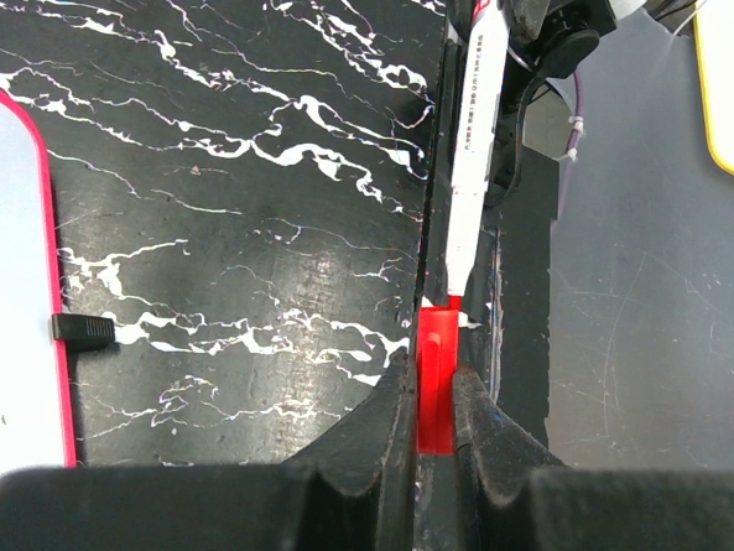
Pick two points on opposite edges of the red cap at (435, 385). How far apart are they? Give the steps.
Real size ≈ 3.8 cm
Opposite edges: (432, 453), (440, 306)
Apparent size = √((440 - 432)² + (453 - 306)²) = 147 px
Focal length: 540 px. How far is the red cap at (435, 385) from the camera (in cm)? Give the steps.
Distance from the camera = focal length · real size / apparent size = 540 · 3.8 / 147 = 14.0 cm
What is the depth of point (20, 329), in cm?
24.2
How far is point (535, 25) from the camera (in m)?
0.370
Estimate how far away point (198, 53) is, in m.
0.365
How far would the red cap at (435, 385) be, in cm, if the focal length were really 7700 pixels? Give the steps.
Distance from the camera = focal length · real size / apparent size = 7700 · 3.8 / 147 = 199.0 cm
